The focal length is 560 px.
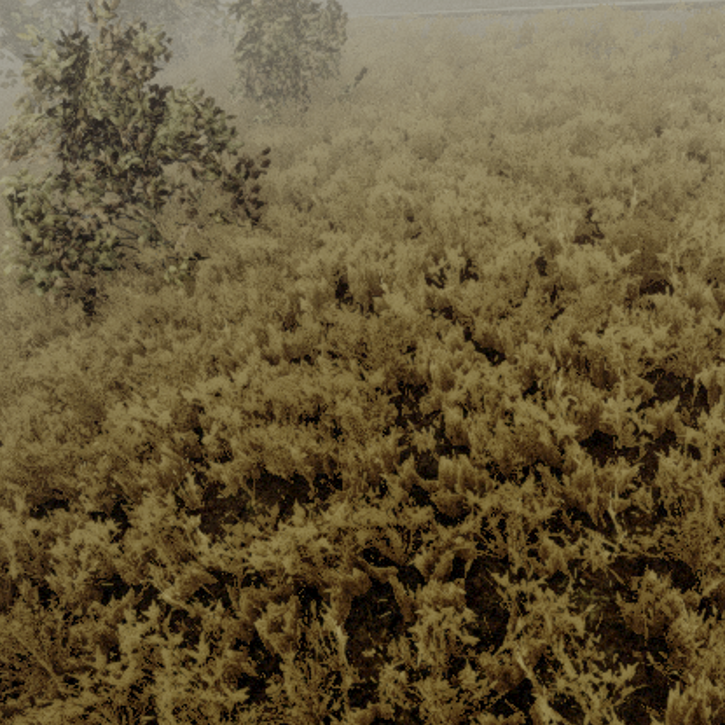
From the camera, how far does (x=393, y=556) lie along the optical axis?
151 inches

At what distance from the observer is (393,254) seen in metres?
6.74

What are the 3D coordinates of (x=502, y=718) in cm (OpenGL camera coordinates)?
(69, -171, -290)

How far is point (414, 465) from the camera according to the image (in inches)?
175

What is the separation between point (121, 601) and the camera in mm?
4145

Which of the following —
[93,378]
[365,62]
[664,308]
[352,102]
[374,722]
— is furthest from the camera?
[365,62]

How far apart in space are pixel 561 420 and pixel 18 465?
4319 millimetres

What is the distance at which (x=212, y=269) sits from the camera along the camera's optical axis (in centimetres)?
708

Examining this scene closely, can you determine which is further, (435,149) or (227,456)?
(435,149)

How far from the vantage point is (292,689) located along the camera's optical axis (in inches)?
118

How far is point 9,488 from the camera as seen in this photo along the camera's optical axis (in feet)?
15.4

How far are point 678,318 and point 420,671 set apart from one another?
3.35 meters

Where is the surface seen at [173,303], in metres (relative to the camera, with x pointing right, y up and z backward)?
(-2.11, 0.71, -6.43)

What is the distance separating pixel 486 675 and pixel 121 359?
506 cm

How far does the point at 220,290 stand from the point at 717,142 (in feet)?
21.1

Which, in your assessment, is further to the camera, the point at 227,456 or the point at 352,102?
the point at 352,102

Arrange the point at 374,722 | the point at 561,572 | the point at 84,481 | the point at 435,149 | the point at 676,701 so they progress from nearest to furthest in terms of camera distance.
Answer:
the point at 676,701 → the point at 374,722 → the point at 561,572 → the point at 84,481 → the point at 435,149

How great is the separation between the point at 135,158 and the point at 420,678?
234 inches

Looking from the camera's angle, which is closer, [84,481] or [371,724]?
[371,724]

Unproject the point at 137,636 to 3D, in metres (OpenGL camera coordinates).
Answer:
(-1.31, -1.58, -3.59)

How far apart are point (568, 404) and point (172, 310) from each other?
4.49 m

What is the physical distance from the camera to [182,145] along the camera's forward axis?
23.9 feet

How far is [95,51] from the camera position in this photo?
645cm
